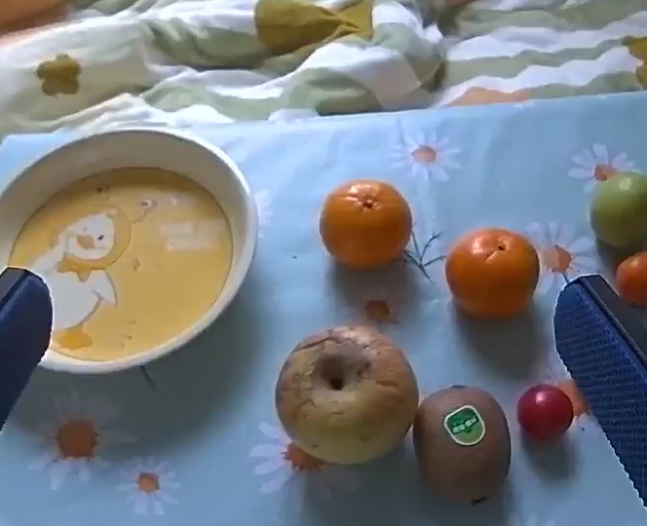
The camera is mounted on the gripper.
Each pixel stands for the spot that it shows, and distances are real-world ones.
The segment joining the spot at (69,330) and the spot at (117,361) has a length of 6.5 centimeters.
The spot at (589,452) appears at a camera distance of 31.4 centimeters.
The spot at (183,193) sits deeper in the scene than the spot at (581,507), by 13.2 centimeters.
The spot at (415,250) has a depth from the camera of 40.3 centimeters.
